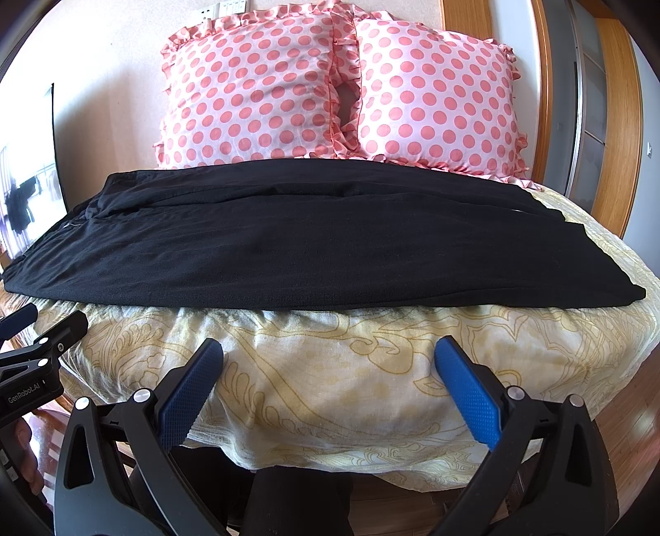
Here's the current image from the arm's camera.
the point at 222,339 distance from viewpoint	0.12m.
the point at 260,234 range from camera	0.21m.
the point at 241,80 range from camera	0.42m.
the point at 310,153 camera range	0.47m.
farther from camera (the point at 373,374 vs the point at 432,290)	The point at 432,290.
the point at 491,215 depth value	0.24m.
estimated 3D distance, the point at 241,80 to the point at 491,215	0.55m.
